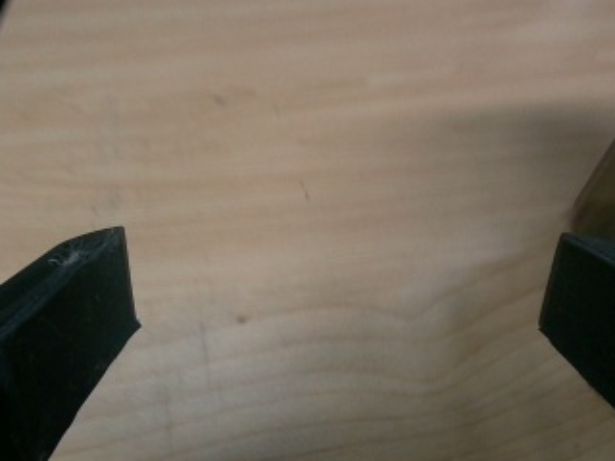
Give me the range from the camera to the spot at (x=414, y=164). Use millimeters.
222 mm, roughly.
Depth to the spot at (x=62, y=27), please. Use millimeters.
I'd estimate 296 mm.
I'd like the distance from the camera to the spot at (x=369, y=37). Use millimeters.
Roughly 305 mm from the viewpoint.
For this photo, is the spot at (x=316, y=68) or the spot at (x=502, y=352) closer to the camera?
The spot at (x=502, y=352), I think.
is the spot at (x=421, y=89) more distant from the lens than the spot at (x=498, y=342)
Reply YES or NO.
YES
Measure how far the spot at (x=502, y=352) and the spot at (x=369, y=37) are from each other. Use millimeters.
239 mm or so.
